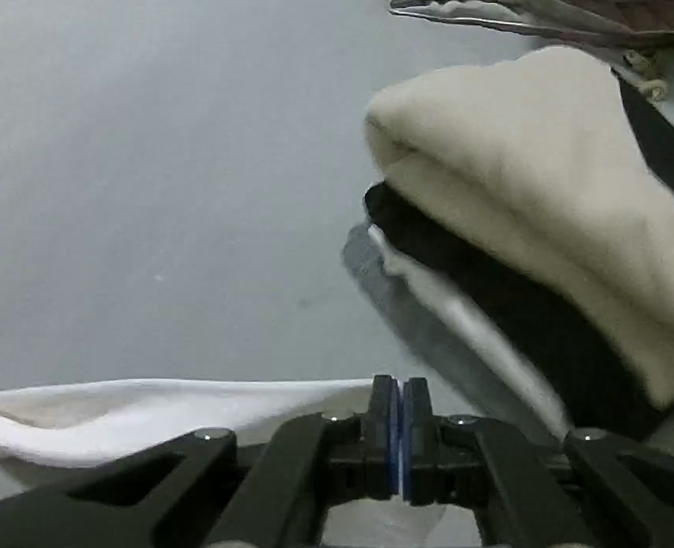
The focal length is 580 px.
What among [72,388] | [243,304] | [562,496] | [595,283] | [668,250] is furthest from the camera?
[243,304]

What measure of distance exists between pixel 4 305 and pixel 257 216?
0.183 meters

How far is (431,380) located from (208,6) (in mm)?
679

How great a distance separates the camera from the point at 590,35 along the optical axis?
2.224ft

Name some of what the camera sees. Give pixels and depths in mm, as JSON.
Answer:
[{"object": "grey bed", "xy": [123, 83], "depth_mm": 558}]

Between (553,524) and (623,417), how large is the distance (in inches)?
6.14

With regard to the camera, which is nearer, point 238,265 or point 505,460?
point 505,460

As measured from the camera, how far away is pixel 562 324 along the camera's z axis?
20.9 centimetres

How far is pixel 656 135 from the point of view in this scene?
23.1cm

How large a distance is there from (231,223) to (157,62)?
31.9 centimetres

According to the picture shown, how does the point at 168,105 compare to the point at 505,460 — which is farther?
the point at 168,105

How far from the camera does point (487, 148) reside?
8.32 inches

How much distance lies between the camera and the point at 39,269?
1.151 ft

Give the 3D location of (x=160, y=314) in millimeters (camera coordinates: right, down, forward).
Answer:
(-103, 24, 327)

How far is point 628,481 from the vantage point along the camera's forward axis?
0.227 ft

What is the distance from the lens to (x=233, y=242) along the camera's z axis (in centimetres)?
37.6

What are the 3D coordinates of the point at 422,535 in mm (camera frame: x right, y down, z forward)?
(32, 104, 211)

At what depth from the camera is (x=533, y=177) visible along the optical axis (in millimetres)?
198
